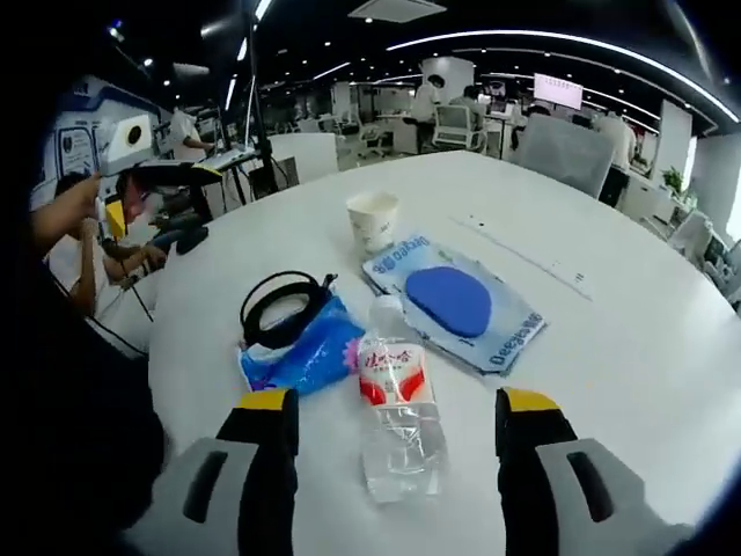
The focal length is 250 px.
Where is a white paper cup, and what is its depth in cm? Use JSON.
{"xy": [366, 231], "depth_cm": 31.3}
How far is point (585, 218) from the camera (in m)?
0.473
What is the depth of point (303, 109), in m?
4.223
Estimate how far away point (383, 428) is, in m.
0.134
